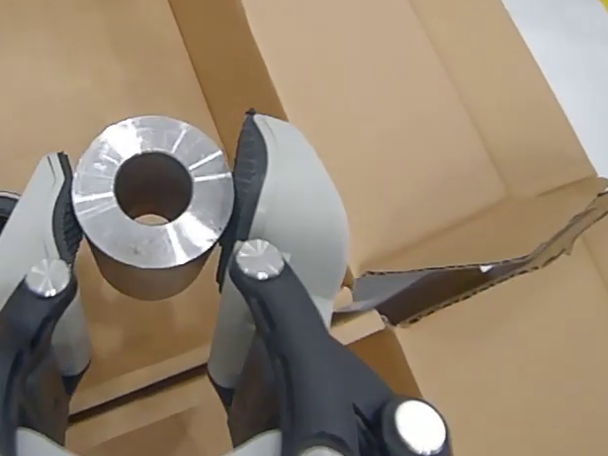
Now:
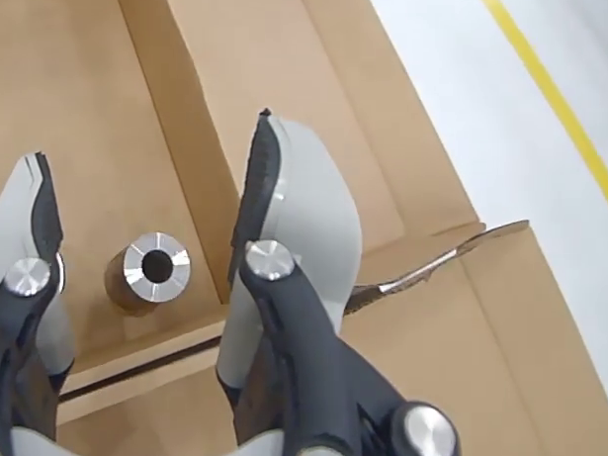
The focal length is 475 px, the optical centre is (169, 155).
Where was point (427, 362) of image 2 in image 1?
[548, 358]
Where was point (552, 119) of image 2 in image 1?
out of view
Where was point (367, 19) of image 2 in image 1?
out of view
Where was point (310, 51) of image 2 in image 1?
out of view
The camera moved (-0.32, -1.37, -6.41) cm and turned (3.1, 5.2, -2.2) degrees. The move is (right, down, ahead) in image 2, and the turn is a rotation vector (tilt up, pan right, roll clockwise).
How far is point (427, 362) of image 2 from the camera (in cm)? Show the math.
In image 1: (548, 358)
Lens distortion: too large to triangulate
Estimated depth ~ 29.3 cm
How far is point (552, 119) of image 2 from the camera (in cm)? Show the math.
In image 1: out of view, so can't triangulate
Estimated depth ~ 138.3 cm
